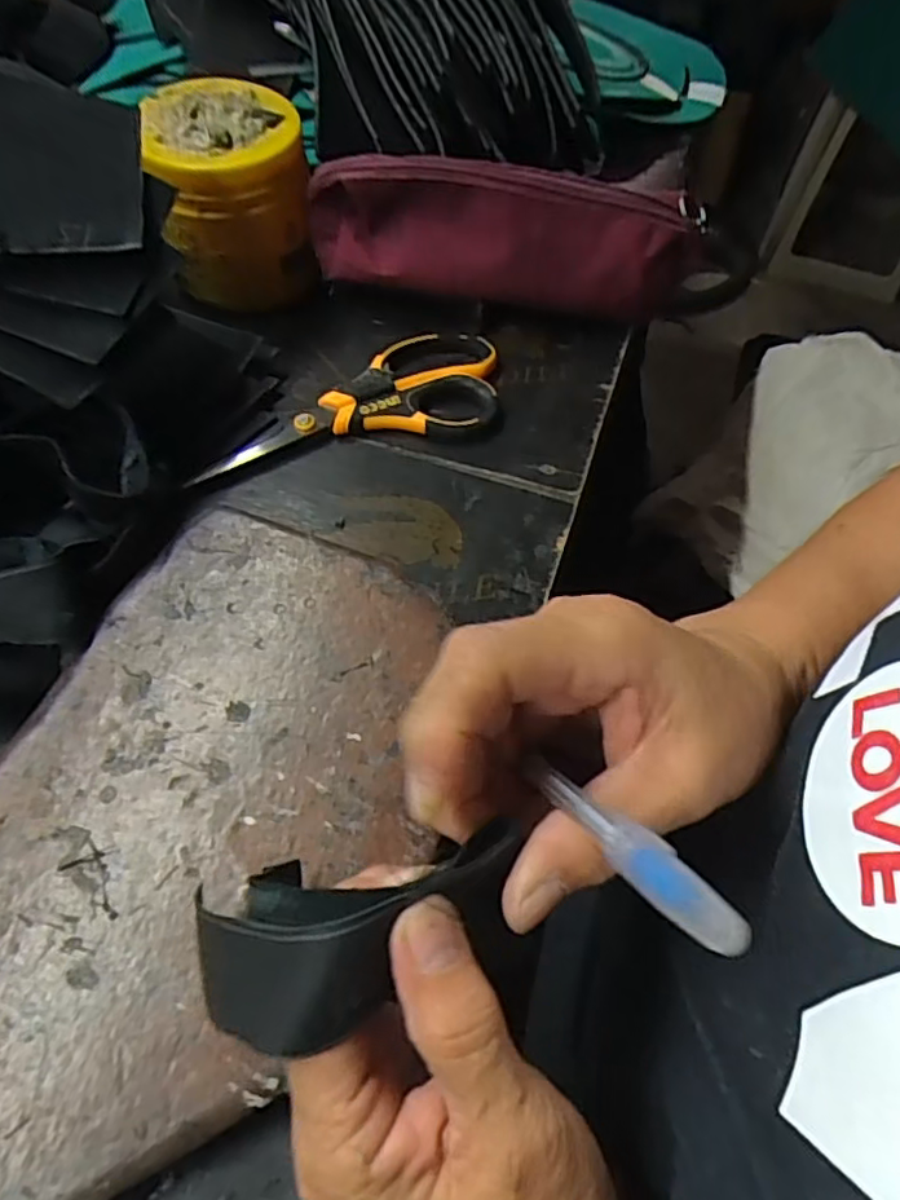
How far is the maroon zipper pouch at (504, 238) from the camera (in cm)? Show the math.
Edges: (308, 203), (698, 259)
Actual span: about 23.2 cm
Span in pixels = sqrt((698 - 308)^2 + (259 - 203)^2) = 394 px
Focal length: about 750 px
Distance from the camera = focal length * actual span / span in pixels = 750 * 23.2 / 394 = 44.2 cm
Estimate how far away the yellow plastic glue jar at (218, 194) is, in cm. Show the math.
Edges: (227, 77), (227, 310)
Actual span: about 13.9 cm
Span in pixels = 310 - 77 = 233 px
Distance from the camera = focal length * actual span / span in pixels = 750 * 13.9 / 233 = 44.7 cm
